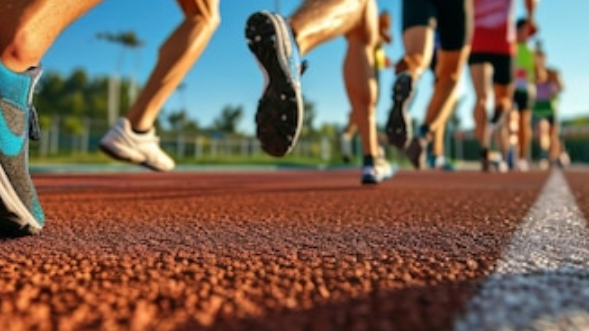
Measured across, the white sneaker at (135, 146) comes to 0.11 metres.
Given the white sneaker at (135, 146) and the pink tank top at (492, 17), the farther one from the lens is the pink tank top.
